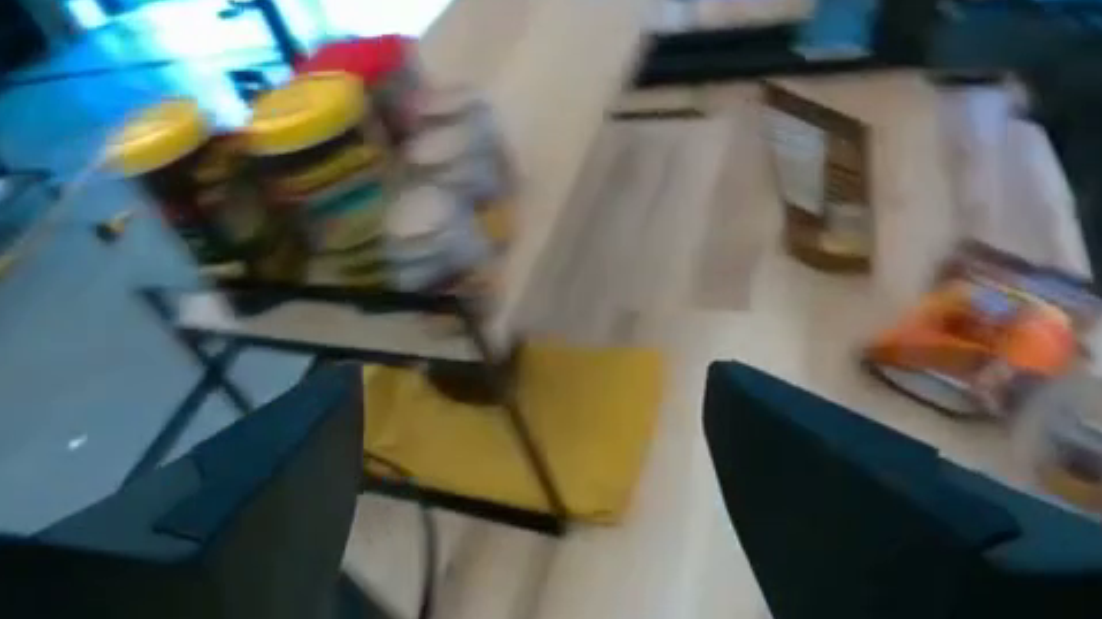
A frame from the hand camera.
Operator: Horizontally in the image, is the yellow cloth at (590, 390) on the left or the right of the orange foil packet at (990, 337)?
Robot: left
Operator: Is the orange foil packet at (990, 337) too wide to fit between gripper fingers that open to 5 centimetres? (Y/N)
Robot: Y
